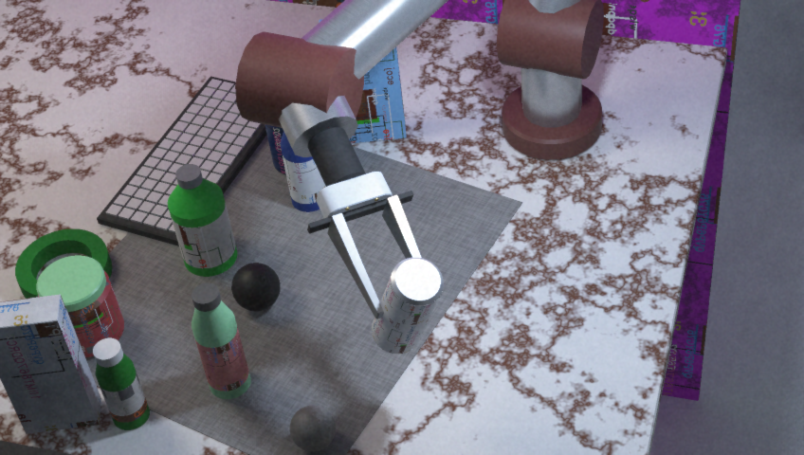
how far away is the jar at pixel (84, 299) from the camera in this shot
5.2 feet
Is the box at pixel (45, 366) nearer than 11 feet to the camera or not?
yes
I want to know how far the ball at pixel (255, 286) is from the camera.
5.4 feet
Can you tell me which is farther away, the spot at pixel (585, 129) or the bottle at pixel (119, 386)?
the spot at pixel (585, 129)
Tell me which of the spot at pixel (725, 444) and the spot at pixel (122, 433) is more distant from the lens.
the spot at pixel (725, 444)
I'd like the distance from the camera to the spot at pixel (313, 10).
6.9 feet
